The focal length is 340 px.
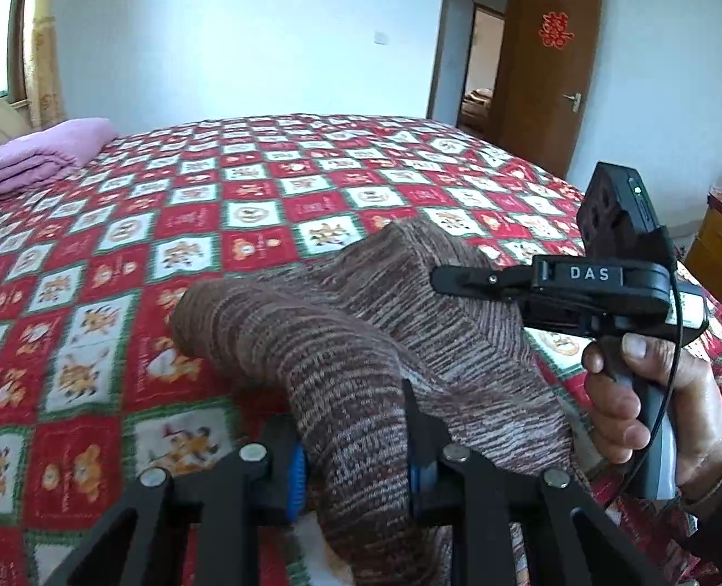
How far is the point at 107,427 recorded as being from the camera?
0.182 m

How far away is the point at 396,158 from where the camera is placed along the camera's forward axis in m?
0.739

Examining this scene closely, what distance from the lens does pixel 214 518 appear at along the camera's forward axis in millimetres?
53

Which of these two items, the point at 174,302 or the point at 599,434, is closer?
the point at 599,434

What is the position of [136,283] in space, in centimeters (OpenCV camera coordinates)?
(-25.3, -1.2, 31.9)

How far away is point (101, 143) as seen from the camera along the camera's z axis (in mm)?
803

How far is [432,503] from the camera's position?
0.208ft

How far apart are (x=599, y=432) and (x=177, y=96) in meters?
2.190

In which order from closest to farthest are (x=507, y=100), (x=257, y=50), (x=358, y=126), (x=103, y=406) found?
(x=103, y=406), (x=358, y=126), (x=257, y=50), (x=507, y=100)

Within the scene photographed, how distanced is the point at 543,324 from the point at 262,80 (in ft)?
6.901

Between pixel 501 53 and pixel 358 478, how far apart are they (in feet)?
11.109

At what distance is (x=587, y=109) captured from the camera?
1764 millimetres

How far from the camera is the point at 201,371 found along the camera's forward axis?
0.239 metres

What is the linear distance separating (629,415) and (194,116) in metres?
2.188

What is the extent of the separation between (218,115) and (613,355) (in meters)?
2.149

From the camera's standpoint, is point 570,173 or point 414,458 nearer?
point 414,458

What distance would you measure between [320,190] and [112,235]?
13.56 inches

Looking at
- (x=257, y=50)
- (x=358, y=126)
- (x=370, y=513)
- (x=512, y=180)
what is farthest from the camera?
(x=257, y=50)

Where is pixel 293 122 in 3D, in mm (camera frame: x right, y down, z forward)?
(-235, -605, 1060)

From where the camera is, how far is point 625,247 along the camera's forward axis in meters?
0.153

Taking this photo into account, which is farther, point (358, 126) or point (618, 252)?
point (358, 126)

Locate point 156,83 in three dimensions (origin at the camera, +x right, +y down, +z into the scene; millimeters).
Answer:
(-1154, -1210, 1373)

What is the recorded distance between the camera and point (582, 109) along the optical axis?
175.4 cm
